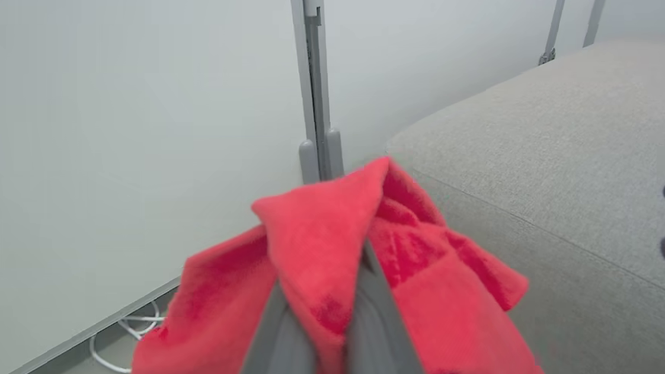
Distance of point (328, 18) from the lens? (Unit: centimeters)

74.4 cm

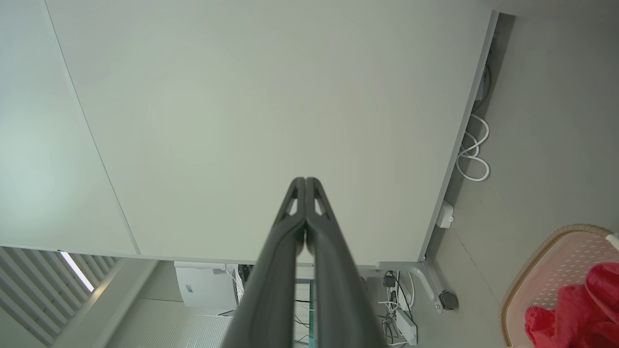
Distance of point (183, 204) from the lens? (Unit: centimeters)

86.0 cm

